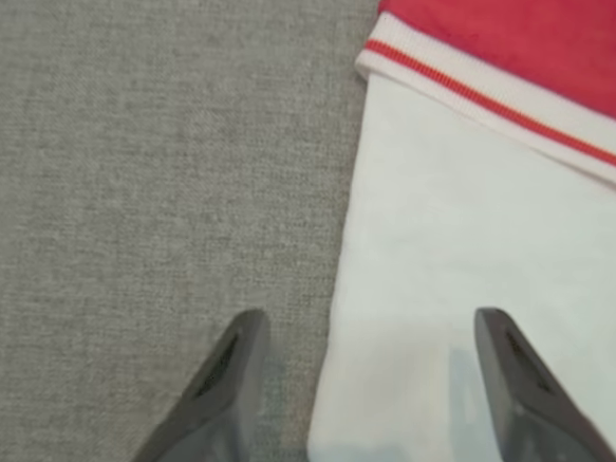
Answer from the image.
Pixel <479, 104> appears at a camera distance of 135mm.
Along the camera's viewing axis, pixel <61, 197> is 139mm out.
Looking through the camera, pixel <597, 158> is about 126mm away.
The camera is separated from pixel <157, 225> by 136mm.
